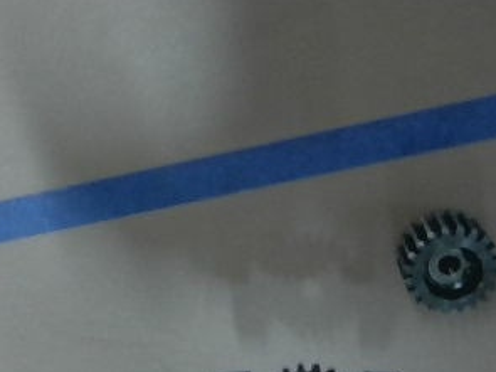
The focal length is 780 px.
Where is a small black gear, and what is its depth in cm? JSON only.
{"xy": [449, 261], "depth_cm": 17.8}
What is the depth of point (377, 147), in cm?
17.7
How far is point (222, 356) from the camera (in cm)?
19.0
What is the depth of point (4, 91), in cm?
17.5
